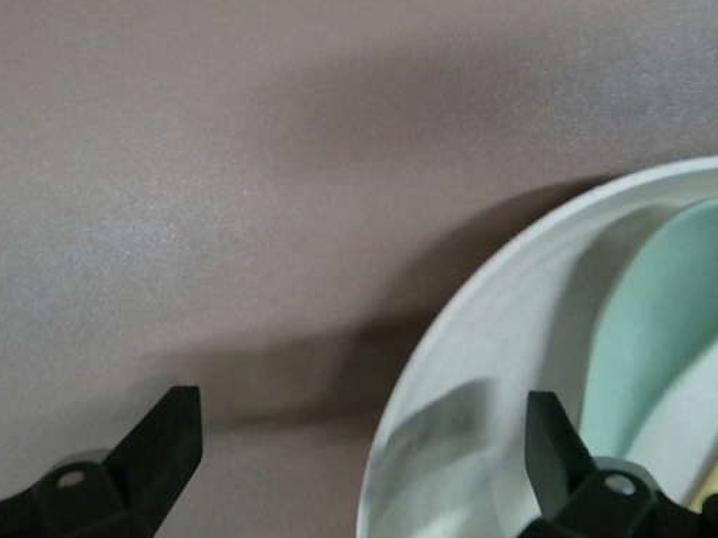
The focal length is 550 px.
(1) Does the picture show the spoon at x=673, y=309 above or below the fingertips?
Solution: above
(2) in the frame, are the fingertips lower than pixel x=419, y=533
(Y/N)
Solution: N
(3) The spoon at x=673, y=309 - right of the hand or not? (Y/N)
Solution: Y
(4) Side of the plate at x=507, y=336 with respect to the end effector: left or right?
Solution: right
